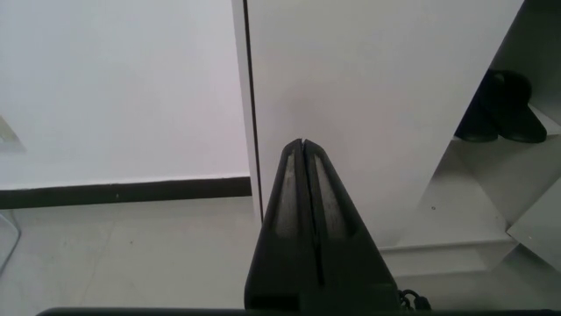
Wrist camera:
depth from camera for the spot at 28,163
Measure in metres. 0.763 metres.
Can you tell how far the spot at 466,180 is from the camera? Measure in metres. 0.707 metres.
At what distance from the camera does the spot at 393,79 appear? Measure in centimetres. 32.1 centimetres.
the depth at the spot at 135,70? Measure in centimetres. 61.3 centimetres.
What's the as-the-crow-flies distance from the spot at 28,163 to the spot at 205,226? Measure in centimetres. 49.2 centimetres.
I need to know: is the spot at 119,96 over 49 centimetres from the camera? Yes.
